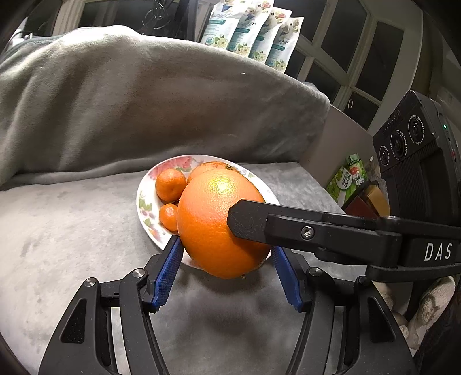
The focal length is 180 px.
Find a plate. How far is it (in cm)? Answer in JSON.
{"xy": [149, 203], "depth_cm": 17.8}
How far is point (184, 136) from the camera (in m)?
0.258
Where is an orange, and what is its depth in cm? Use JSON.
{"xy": [224, 255], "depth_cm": 9.4}
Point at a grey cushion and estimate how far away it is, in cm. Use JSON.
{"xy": [202, 337], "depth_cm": 11.2}
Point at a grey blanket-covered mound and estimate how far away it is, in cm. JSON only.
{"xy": [95, 106], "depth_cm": 15.3}
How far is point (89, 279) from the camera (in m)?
0.061
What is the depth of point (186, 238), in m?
0.104
